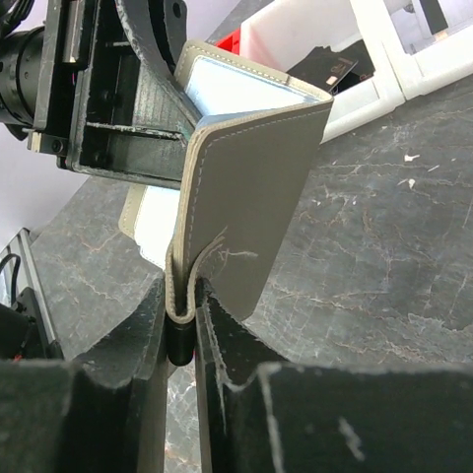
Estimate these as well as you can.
(1) How far in front of the end effector tip, along its axis, is the small taupe bifold card holder at pixel x=250, y=155, in inches?
Solution: 0.9 inches
(2) Does the ray from the fingers go within 0.7 inches of the small taupe bifold card holder at pixel x=250, y=155? Yes or no?
Solution: No
